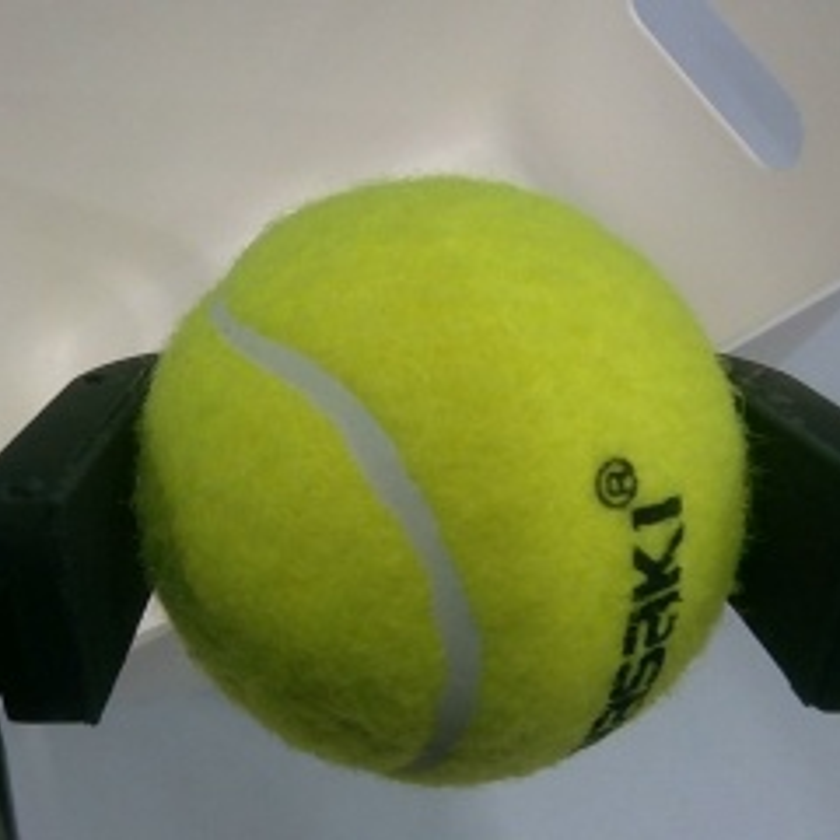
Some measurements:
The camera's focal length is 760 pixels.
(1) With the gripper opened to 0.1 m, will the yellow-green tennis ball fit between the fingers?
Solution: Yes
